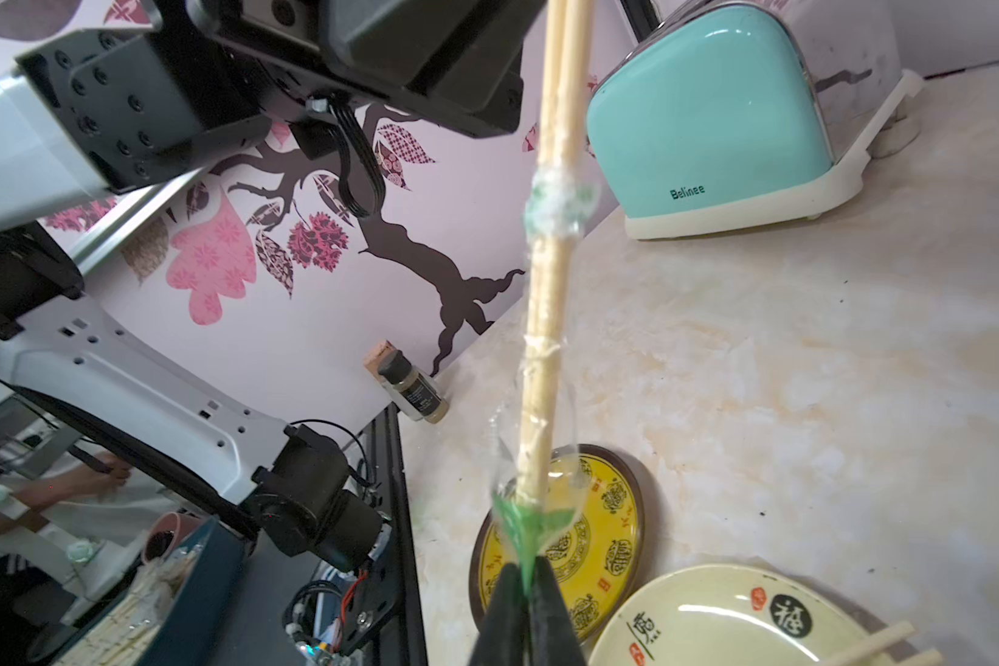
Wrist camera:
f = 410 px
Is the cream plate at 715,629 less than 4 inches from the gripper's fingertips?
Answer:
No.
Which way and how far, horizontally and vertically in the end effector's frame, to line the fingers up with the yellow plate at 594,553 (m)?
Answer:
Right: 0.047 meters, then down: 0.160 meters.
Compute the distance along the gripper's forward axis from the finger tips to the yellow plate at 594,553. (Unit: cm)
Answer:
About 13.6 centimeters.
